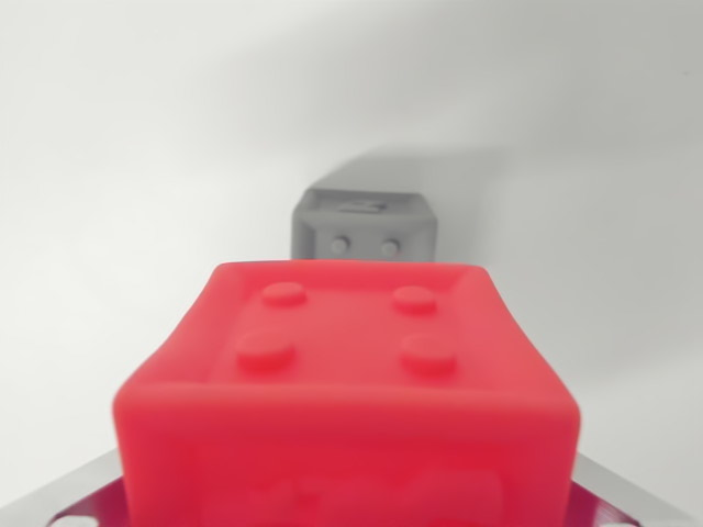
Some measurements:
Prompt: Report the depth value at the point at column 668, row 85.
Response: 25 cm

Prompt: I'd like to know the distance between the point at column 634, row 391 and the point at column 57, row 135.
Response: 31 cm

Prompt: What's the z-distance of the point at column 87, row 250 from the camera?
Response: 27 cm

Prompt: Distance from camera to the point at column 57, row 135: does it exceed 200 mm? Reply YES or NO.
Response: YES

